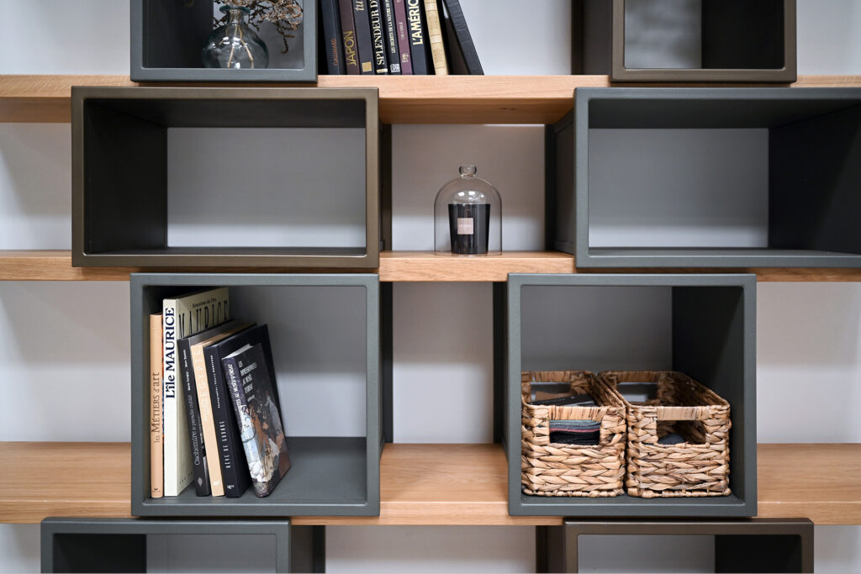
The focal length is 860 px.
To pick up the glass bell jar with knob, how wide is it across? Answer in metres.
Answer: I'd put it at 0.12 m.
In the real world, how wide is the row of upright books at (212, 401)? Answer in metres.
Answer: 0.20 m
Please estimate the real-world length of the black book at (224, 407), taking its longest visible dimension. Answer in metres.
Answer: Approximately 0.25 m.
The row of upright books at (212, 401), length end to end? Answer in metres.
Answer: Roughly 0.32 m at its longest.
